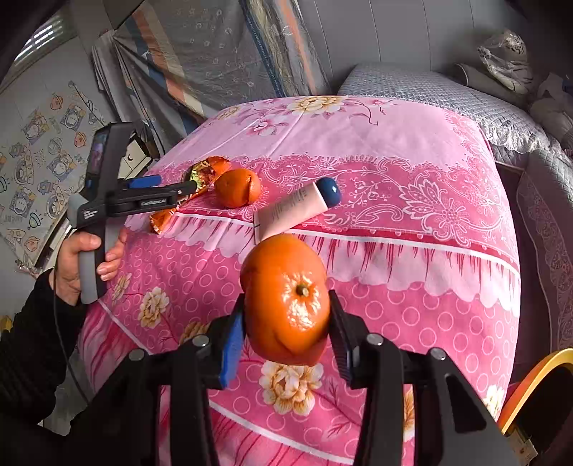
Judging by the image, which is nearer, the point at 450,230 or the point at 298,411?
the point at 298,411

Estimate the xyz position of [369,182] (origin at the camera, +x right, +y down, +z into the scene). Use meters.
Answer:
(0.096, -0.071, 0.237)

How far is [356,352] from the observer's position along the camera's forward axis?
0.072m

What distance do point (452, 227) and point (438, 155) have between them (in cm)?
12.7

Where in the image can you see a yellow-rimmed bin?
[537, 394]

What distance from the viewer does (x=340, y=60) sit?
4.008 feet

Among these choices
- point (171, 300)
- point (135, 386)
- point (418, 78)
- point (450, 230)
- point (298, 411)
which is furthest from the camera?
point (418, 78)

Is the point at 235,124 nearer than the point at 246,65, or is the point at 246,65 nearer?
the point at 235,124

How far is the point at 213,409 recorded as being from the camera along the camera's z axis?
0.432 ft

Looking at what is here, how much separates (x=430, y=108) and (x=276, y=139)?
0.330 metres

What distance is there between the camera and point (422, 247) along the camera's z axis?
168mm

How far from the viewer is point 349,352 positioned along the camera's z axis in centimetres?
7.2

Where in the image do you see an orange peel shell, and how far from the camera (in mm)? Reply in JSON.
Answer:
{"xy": [287, 298], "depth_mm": 93}

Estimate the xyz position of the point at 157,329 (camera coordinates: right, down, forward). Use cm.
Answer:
(-13.4, 8.9, 18.8)

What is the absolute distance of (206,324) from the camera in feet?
0.600

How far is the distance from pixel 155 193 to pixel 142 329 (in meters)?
0.152

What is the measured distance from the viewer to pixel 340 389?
4.86 inches

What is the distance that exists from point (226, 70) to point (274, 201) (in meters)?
1.439

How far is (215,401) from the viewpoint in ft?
0.446

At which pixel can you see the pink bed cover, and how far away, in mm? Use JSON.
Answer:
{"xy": [412, 201], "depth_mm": 199}
